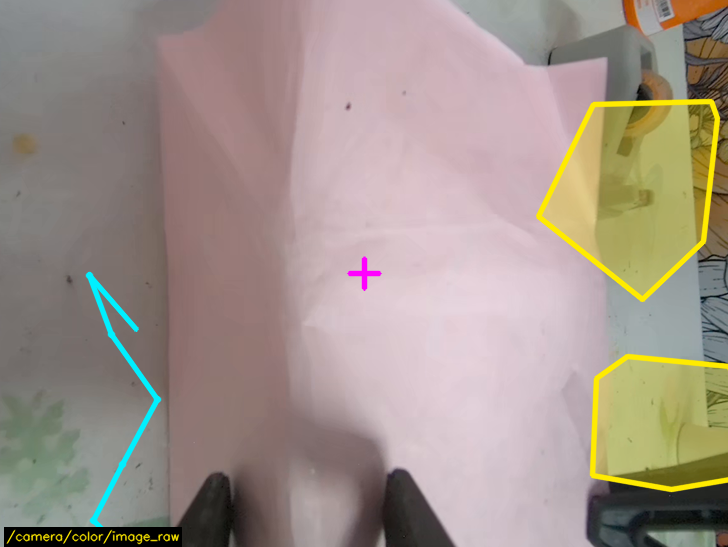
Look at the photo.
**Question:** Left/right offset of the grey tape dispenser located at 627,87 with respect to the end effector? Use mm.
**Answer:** 209 to the right

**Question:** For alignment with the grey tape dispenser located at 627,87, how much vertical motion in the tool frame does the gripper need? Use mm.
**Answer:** 55 up

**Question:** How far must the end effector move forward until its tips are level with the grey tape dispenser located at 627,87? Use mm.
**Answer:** 227

